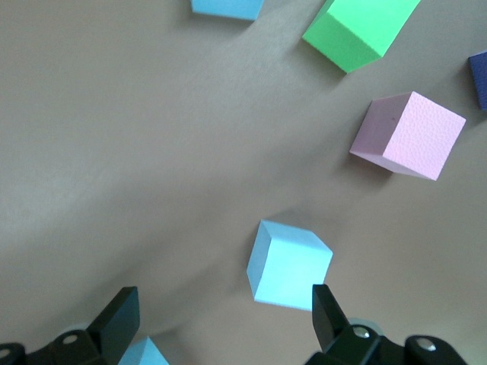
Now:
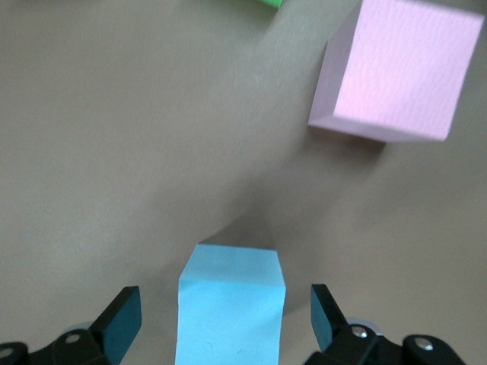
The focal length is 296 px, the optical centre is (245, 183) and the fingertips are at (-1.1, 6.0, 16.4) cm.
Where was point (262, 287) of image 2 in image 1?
[317, 250]
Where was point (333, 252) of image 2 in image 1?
[347, 238]
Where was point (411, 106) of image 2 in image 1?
[422, 159]
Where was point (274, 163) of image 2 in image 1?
[323, 172]
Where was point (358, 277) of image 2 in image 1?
[359, 257]
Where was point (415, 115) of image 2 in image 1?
[424, 164]
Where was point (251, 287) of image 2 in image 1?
[310, 249]
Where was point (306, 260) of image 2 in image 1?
[329, 240]
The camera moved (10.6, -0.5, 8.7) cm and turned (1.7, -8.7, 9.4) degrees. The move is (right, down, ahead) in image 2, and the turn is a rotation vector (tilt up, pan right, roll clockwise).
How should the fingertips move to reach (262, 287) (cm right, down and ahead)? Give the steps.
Match in image 1: (317, 250)
Lens distortion: small
Without the rotation = (317, 250) rotated by (-1.7, 8.7, -9.4) degrees = (379, 246)
Parallax in x = 379 - 262 = 117 px
Pixels from centre = 379 - 245 = 134 px
Depth = (focal length · move right - pixels from centre · move ahead) / parallax = (296 · 10.6 - 134 · 8.7) / 117 = (3137.6 - 1165.8) / 117 = 1971.8 / 117 = 16.9 cm
Right of the camera = (x - centre x) · depth / focal length = (262 - 245) · 16.9 / 296 = 1.0 cm
Down from the camera = (y - centre y) · depth / focal length = (287 - 183) · 16.9 / 296 = 5.9 cm
From the fingertips = (right, down, depth) - fingertips = (1.0, 5.9, 16.9) - (-1.1, 6.0, 16.4) = (2.1, -0.1, 0.5) cm
Would closing now pinch that exact spot? maybe
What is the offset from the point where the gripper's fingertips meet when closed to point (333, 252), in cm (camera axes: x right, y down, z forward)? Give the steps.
Match in image 1: (347, 238)
Lens distortion: small
Without the rotation = (347, 238) rotated by (-1.7, 8.7, -9.4) degrees = (410, 229)
Parallax in x = 410 - 333 = 77 px
Pixels from centre = 410 - 245 = 165 px
Depth = (focal length · move right - pixels from centre · move ahead) / parallax = (296 · 10.6 - 165 · 8.7) / 77 = (3137.6 - 1435.5) / 77 = 1702.1 / 77 = 22.1 cm
Right of the camera = (x - centre x) · depth / focal length = (333 - 245) · 22.1 / 296 = 6.6 cm
Down from the camera = (y - centre y) · depth / focal length = (252 - 183) · 22.1 / 296 = 5.2 cm
From the fingertips = (right, down, depth) - fingertips = (6.6, 5.2, 22.1) - (-1.1, 6.0, 16.4) = (7.7, -0.8, 5.7) cm
Would closing now pinch that exact spot? no
